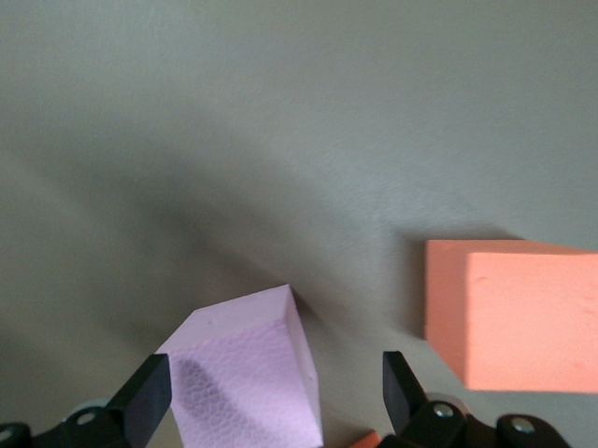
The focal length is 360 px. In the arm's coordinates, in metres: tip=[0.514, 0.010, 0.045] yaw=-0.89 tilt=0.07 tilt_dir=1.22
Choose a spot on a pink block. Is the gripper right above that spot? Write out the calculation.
Pink block: at (248, 379)
Going straight down, the gripper lands at: (277, 356)
Error right in the picture: about -0.009 m
Error up in the picture: about 0.000 m
Picture right, in the arm's axes = (cos(yaw), sin(yaw)) = (cos(-0.89), sin(-0.89)) = (0.629, -0.777)
Picture up, in the arm's axes = (-sin(yaw), cos(yaw)) = (0.777, 0.629)
Move = error right * picture right + error up * picture up = -0.009 * (0.629, -0.777) + 0.000 * (0.777, 0.629) = (-0.006, 0.007) m
Target = tip + move = (0.514, 0.010) + (-0.006, 0.007) = (0.508, 0.017) m
Distance to move = sqrt((-0.006)^2 + 0.007^2) = 0.009 m
Lined up (within 0.02 m)? 0.009 < 0.02, so yes
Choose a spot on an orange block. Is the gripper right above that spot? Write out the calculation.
Orange block: at (514, 313)
Going straight down, the gripper lands at: (277, 356)
Error right in the picture: about 0.100 m
Error up in the picture: about 0.023 m
Picture right, in the arm's axes = (cos(yaw), sin(yaw)) = (cos(-0.89), sin(-0.89)) = (0.629, -0.777)
Picture up, in the arm's axes = (-sin(yaw), cos(yaw)) = (0.777, 0.629)
Move = error right * picture right + error up * picture up = 0.100 * (0.629, -0.777) + 0.023 * (0.777, 0.629) = (0.081, -0.063) m
Target = tip + move = (0.514, 0.010) + (0.081, -0.063) = (0.595, -0.053) m
Distance to move = sqrt(0.081^2 + (-0.063)^2) = 0.103 m
Lined up (within 0.02 m)? 0.103 >= 0.02, so no
